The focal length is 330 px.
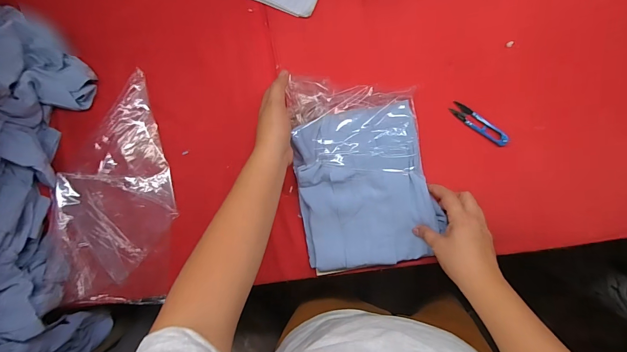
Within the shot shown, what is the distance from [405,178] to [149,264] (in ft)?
1.568

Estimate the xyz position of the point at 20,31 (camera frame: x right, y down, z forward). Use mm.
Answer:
(-531, -262, 592)

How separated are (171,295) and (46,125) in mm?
499

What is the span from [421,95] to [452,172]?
14.8 centimetres

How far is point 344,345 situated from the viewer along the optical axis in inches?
13.24

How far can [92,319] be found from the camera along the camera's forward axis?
0.661 meters

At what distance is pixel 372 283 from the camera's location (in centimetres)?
125.9

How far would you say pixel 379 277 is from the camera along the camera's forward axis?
4.117 feet

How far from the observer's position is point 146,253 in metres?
0.593

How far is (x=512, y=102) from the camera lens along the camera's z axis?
0.532m

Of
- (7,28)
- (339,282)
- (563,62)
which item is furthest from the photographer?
(339,282)

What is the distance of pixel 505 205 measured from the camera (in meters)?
0.541

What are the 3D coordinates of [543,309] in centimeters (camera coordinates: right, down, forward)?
(96.0, 56.0, 136.2)

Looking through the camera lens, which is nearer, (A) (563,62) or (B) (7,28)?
(A) (563,62)

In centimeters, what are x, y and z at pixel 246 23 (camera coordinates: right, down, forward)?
(-11.8, -27.1, 57.8)

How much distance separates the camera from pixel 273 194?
1.415ft

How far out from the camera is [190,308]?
33.9 centimetres

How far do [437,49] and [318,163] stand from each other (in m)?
0.290

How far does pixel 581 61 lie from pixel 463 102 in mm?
177

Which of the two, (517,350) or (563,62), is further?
(563,62)

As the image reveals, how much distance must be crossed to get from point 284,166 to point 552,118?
0.435 m

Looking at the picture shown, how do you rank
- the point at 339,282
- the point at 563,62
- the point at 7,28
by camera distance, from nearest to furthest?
1. the point at 563,62
2. the point at 7,28
3. the point at 339,282
